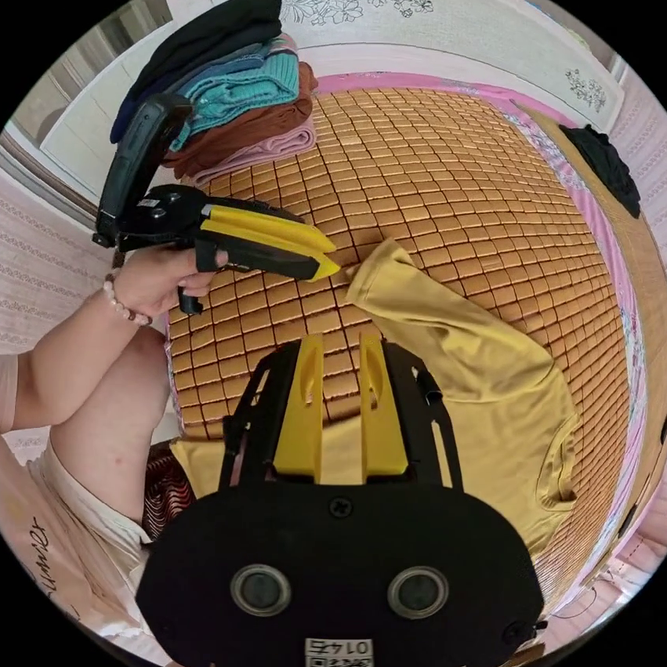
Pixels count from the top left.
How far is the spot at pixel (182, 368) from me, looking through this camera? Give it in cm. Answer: 25
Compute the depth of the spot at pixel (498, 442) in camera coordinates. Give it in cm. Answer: 21
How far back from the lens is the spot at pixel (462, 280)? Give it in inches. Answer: 9
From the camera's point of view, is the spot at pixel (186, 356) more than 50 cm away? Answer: no
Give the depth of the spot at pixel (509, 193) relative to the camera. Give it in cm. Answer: 25
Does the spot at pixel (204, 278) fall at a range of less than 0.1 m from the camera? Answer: no
